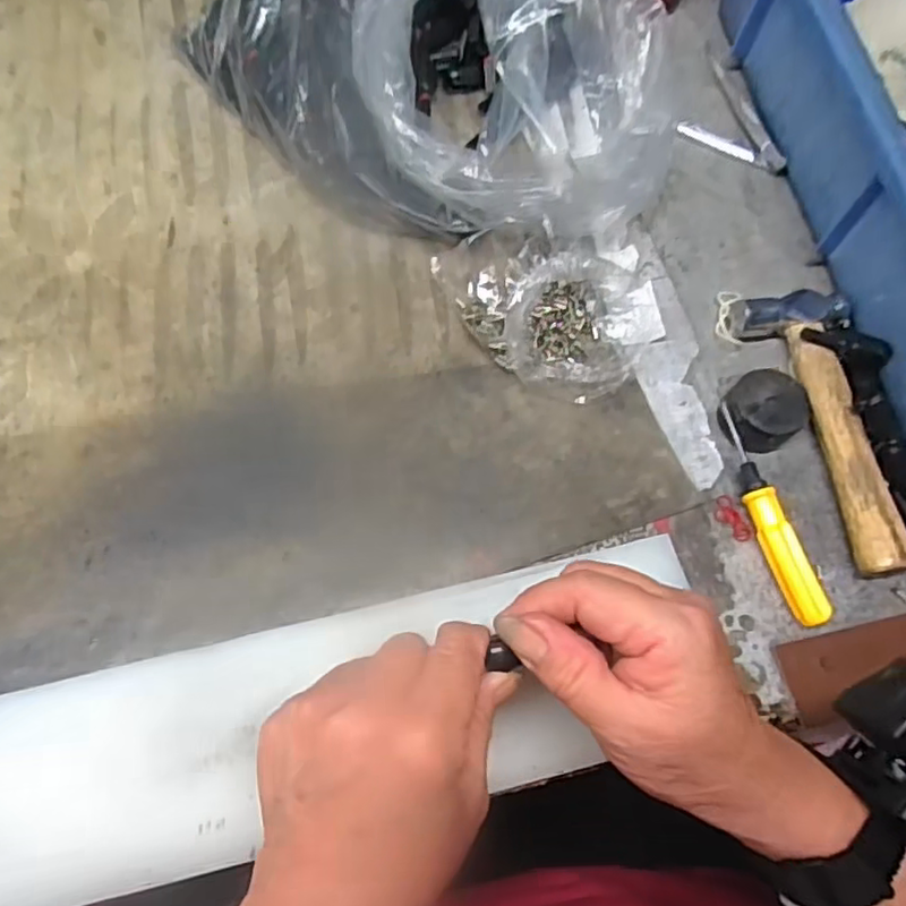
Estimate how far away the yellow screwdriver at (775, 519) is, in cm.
34.8
